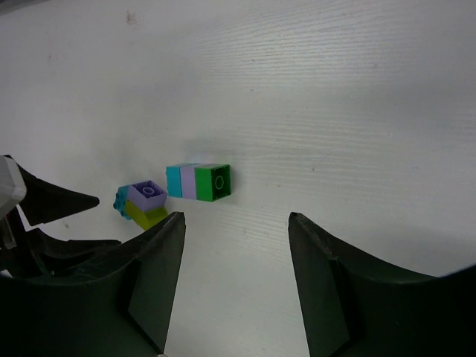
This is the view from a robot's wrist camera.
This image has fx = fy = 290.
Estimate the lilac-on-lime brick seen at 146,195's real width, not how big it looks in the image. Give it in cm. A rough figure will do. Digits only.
4

